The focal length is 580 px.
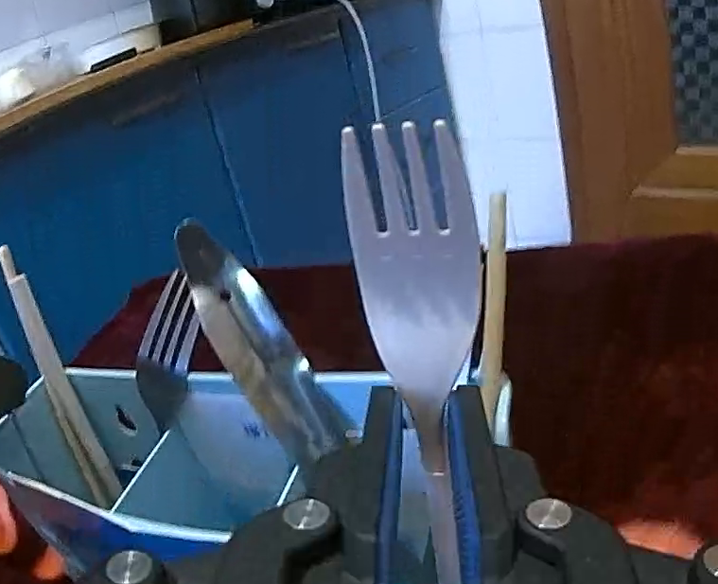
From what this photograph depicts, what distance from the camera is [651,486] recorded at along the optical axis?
223 millimetres

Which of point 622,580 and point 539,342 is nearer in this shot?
point 622,580

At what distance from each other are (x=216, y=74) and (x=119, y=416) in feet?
2.572

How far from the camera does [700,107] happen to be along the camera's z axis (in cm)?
111.0

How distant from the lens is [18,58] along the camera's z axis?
102.8 centimetres

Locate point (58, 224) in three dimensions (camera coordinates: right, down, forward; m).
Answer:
(-0.411, -0.084, 0.710)

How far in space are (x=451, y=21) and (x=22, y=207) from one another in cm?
114.0

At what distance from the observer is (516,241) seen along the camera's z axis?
1.627 meters

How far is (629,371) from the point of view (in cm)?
28.8

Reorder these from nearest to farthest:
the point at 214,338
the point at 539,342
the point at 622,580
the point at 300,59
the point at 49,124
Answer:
the point at 622,580 < the point at 214,338 < the point at 539,342 < the point at 49,124 < the point at 300,59

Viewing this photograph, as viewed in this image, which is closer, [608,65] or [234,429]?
[234,429]

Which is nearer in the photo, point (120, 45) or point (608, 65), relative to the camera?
point (120, 45)

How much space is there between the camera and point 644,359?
292mm

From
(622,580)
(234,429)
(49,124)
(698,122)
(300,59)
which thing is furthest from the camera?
(698,122)

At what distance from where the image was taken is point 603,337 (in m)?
0.319

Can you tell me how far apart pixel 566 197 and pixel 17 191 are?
1280 millimetres

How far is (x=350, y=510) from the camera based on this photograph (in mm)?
88

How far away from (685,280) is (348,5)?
3.071 feet

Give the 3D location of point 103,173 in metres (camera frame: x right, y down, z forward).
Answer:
(-0.365, -0.161, 0.755)

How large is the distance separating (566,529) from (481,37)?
146.8 centimetres

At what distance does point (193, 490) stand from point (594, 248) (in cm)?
32.5

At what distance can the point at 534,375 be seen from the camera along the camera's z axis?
1.018 ft

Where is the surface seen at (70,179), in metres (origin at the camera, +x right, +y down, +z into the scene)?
(-0.398, -0.146, 0.715)
